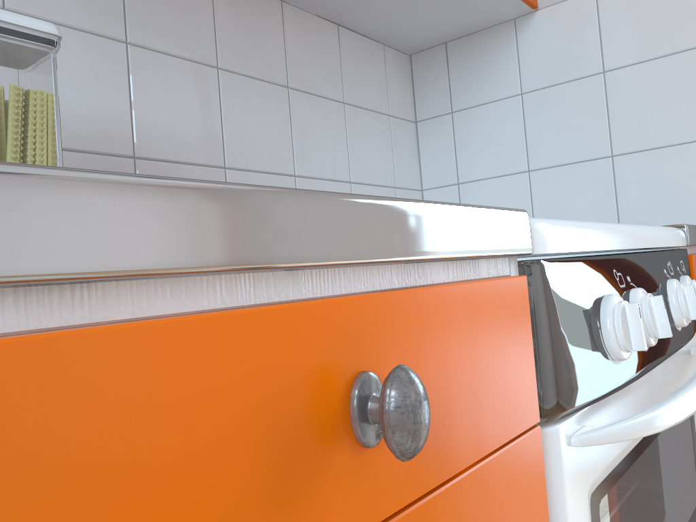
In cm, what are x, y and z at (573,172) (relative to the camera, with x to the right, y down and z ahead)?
(55, -18, 137)

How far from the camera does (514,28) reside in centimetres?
145

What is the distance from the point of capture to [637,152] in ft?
4.22

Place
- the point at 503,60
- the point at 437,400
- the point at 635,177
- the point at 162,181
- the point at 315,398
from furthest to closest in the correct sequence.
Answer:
the point at 503,60 → the point at 635,177 → the point at 437,400 → the point at 315,398 → the point at 162,181

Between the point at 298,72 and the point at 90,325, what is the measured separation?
1.17m

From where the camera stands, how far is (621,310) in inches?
20.3

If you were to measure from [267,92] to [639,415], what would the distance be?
0.92m

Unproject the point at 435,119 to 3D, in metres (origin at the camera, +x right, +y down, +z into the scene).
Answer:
(0.28, -0.36, 1.59)

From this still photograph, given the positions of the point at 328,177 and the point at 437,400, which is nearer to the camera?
the point at 437,400

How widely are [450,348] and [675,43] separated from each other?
121 cm

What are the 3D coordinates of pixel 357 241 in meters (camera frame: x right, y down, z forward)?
(0.01, -0.01, 0.28)

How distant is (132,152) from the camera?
3.14 feet

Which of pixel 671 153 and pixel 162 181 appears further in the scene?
pixel 671 153

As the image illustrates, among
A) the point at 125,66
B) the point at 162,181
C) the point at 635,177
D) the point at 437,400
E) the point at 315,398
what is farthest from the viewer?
the point at 635,177

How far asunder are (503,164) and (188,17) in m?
0.82

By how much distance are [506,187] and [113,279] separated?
1.38 meters

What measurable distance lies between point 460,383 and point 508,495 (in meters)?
0.09

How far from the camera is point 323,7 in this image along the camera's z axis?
51.7 inches

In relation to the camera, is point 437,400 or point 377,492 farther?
point 437,400

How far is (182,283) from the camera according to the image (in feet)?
0.71

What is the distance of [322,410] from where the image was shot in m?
0.25

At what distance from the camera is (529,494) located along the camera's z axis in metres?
0.40

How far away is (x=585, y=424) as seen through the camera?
19.4 inches
